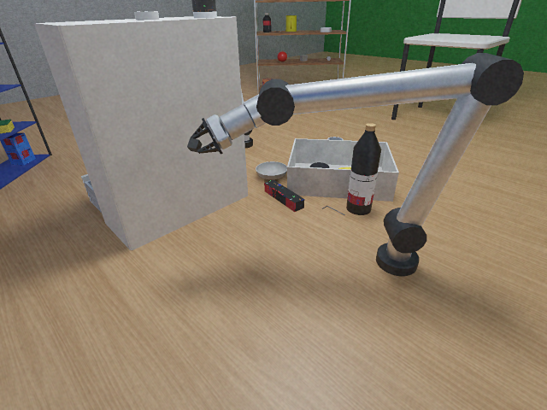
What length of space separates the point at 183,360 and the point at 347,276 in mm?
462

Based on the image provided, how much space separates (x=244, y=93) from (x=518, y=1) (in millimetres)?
1838

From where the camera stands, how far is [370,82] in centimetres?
68.0

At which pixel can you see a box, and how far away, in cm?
(284, 196), 118.1 cm

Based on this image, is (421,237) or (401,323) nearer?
(401,323)

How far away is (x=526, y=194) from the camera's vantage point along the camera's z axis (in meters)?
1.24

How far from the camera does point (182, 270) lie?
91.6 cm

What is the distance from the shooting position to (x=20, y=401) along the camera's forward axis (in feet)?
2.02

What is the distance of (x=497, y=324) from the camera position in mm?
747

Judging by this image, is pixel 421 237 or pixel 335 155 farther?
pixel 335 155

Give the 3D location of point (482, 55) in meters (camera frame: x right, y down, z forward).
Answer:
(0.421, -0.301, 0.651)

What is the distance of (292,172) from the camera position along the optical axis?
1.21 metres

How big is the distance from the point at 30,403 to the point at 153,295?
1.005 feet

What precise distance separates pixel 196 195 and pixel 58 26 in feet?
1.86

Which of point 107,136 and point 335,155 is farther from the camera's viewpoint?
point 335,155

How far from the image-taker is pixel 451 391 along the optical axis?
2.034 ft

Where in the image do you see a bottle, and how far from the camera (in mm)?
(363, 172), 1052 mm

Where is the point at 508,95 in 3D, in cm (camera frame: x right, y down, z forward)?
(45.7, -21.4, 63.0)

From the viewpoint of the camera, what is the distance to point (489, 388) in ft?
2.05

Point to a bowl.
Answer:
(271, 170)
